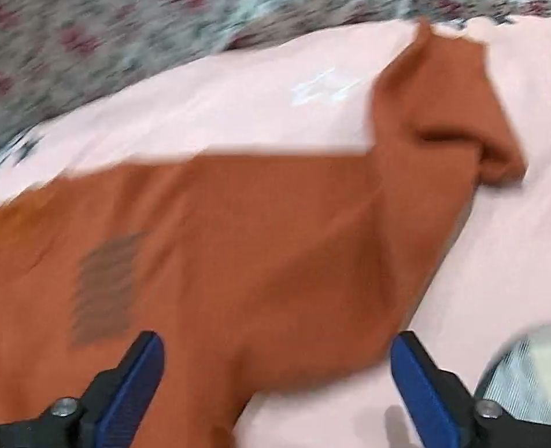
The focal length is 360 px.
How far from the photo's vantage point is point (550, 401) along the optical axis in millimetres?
123

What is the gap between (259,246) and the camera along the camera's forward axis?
21.8 cm

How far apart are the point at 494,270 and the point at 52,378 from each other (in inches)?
12.51

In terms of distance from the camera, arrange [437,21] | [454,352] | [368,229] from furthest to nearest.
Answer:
[437,21] → [368,229] → [454,352]

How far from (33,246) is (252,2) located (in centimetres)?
33.8

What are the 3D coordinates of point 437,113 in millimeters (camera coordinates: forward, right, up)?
(214, 108, 75)

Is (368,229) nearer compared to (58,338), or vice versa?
(368,229)

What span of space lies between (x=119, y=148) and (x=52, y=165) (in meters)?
0.10

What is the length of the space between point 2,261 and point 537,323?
0.46m

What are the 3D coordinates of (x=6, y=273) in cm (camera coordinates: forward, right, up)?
(28.8, -27.9, -4.8)

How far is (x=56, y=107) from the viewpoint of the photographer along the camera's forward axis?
0.39 m

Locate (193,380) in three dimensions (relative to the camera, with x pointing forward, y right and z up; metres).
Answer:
(0.183, -0.046, -0.088)

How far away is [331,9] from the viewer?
0.34 m

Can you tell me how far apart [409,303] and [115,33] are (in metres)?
0.39

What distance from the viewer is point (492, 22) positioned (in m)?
0.29

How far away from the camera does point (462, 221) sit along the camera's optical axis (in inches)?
7.73

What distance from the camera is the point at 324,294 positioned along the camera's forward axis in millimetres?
191

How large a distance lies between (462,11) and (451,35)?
8.0 cm

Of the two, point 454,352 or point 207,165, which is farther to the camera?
point 207,165

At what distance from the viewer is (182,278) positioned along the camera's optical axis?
224 mm

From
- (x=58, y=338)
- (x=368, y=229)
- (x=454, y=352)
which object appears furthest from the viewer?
(x=58, y=338)

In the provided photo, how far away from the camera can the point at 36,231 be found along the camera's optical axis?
300mm

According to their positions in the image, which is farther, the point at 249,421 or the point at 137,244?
the point at 137,244
